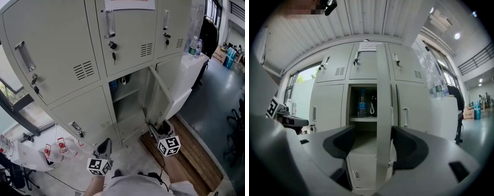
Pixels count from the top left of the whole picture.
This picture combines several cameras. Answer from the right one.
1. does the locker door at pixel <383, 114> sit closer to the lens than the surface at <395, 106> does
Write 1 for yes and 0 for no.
1
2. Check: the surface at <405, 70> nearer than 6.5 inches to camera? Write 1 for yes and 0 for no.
0
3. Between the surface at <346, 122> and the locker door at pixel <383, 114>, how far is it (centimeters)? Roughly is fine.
around 28 centimeters
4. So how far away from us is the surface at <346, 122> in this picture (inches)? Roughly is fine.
around 12 inches
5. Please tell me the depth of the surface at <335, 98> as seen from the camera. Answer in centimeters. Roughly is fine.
around 32 centimeters
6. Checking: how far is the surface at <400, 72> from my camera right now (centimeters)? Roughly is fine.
around 36 centimeters
